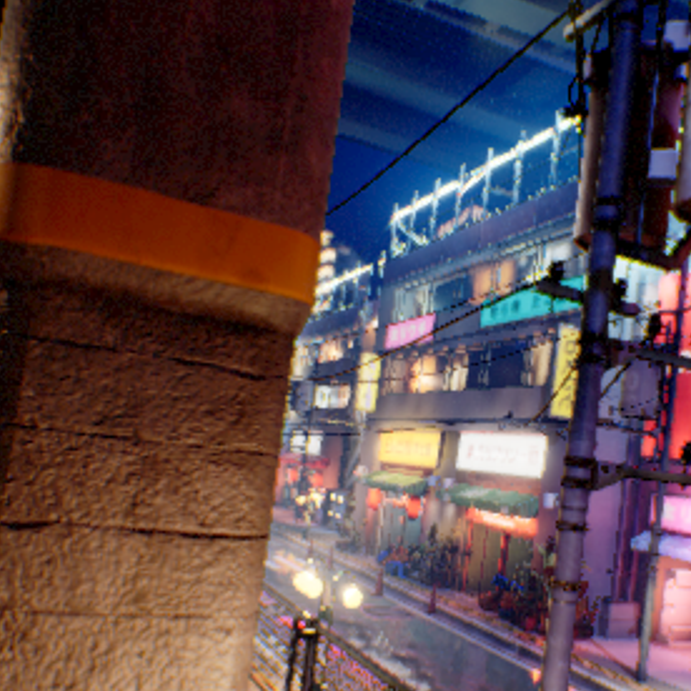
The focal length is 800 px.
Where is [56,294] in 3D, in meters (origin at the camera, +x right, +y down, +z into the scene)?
(-1.23, -0.20, 3.80)

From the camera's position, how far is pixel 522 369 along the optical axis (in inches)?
999

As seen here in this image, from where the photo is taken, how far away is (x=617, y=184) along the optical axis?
592 centimetres

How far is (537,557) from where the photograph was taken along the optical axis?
70.9 feet

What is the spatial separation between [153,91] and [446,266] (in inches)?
1075

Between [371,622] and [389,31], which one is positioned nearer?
[371,622]

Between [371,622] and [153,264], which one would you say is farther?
[371,622]

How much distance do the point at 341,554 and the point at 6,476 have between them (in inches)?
1173

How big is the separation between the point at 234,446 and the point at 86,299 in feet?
3.06

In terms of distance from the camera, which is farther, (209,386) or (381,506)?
(381,506)

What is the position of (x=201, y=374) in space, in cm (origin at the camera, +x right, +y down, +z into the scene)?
(-65, 16, 397)

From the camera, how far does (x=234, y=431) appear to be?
13.1 feet

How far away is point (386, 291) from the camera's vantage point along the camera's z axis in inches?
1426

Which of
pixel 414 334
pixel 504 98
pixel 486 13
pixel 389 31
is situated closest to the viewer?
pixel 414 334

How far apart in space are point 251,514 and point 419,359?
29356mm

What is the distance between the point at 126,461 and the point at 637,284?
20.3 metres

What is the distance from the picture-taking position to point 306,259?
13.5 feet

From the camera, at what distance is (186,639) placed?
151 inches

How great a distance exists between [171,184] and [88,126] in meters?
0.39

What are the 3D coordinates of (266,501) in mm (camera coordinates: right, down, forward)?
(-373, 801, 4077)

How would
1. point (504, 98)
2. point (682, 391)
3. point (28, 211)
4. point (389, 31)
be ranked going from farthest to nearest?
1. point (504, 98)
2. point (389, 31)
3. point (682, 391)
4. point (28, 211)

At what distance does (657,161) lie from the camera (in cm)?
581

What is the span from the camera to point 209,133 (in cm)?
397
